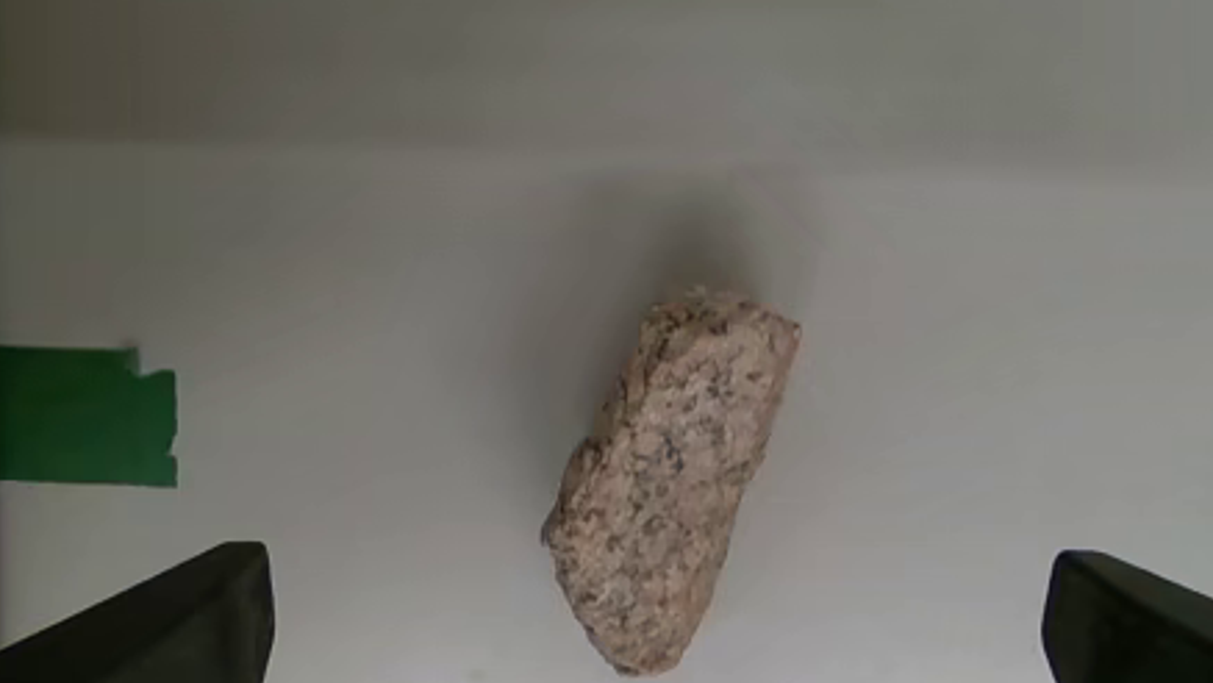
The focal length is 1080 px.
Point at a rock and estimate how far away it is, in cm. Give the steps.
Pixel: (639, 528)
Opposite edges: (596, 646), (725, 294)
Size in the image = √((725 − 596)² + (646 − 294)²) = 375 px
Real size ≈ 6.2 cm
Distance from the camera = focal length × real size ÷ size in the image = 1080 × 6.2 ÷ 375 = 17.9 cm
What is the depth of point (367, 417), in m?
0.196
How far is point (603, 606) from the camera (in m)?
0.172
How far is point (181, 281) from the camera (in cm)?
19.5
